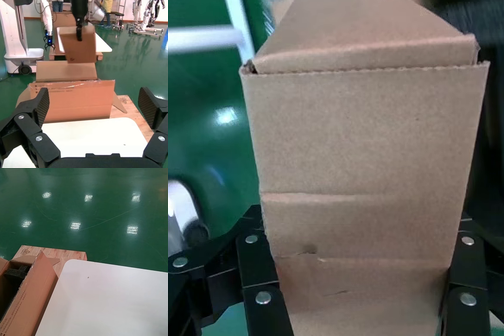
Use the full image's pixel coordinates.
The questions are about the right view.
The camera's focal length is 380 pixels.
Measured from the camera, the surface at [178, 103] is 57.2 in away.
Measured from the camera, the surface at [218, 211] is 63.6 in away.
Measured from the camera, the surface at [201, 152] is 59.4 in away.
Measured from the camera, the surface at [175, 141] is 61.1 in away.
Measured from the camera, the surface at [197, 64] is 52.1 in away.
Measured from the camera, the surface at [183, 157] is 62.0 in away.
